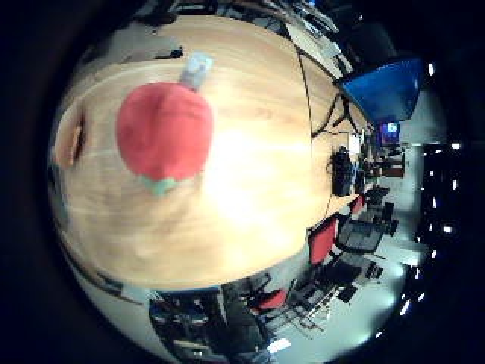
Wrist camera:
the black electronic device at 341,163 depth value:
15 inches
